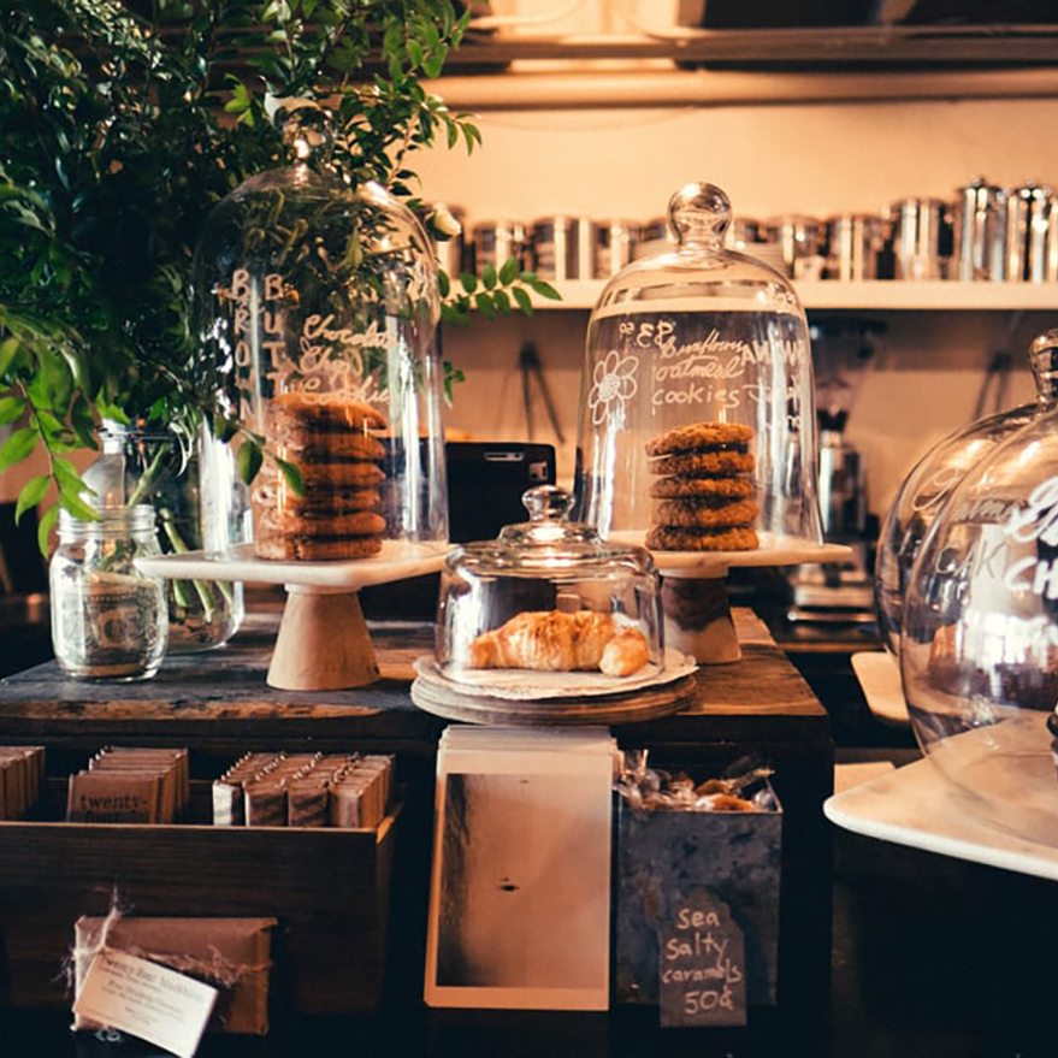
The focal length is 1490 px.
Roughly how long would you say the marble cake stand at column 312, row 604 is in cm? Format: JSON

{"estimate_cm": 20.0}

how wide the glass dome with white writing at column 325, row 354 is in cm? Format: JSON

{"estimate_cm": 15.4}

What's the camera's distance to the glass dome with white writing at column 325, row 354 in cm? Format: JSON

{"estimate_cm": 107.3}

